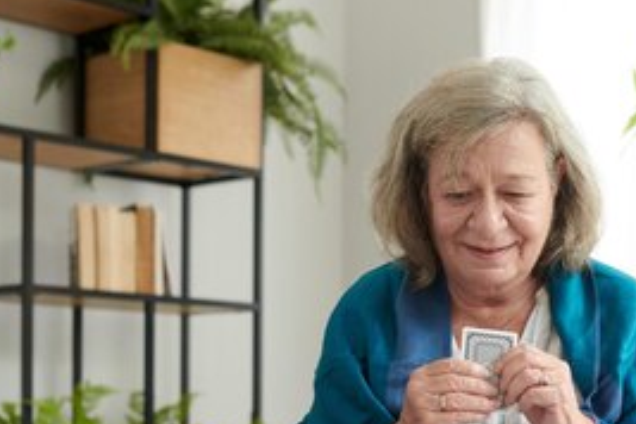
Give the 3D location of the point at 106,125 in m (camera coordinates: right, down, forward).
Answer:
(-0.62, -0.25, 4.25)

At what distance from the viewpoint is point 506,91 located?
2.14m

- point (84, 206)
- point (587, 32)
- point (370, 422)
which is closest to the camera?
point (370, 422)

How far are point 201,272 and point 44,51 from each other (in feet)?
2.98

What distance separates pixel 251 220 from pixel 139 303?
2.73 feet

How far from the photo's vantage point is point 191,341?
15.4ft

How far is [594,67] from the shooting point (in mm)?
4706

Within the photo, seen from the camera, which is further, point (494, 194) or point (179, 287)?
point (179, 287)

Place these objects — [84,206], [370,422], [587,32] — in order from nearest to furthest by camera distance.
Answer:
[370,422] < [84,206] < [587,32]

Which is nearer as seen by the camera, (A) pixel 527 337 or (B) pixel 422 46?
(A) pixel 527 337

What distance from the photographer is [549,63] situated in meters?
4.81

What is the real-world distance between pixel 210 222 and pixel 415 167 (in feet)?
8.63

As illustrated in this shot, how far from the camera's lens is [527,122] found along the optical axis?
2.15 meters

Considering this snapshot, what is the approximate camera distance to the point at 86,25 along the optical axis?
4.29m

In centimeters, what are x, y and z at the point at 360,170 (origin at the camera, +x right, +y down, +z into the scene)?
(16, -15, 530)

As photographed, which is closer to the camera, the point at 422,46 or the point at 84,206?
the point at 84,206

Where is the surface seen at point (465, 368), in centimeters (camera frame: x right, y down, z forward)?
(19, 20, 184)

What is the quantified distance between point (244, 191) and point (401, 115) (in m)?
2.73

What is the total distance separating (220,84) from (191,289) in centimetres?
81

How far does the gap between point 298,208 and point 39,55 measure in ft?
3.99

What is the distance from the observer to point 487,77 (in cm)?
216

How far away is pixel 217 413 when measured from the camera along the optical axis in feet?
15.6

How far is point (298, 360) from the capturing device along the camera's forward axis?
5.11 meters
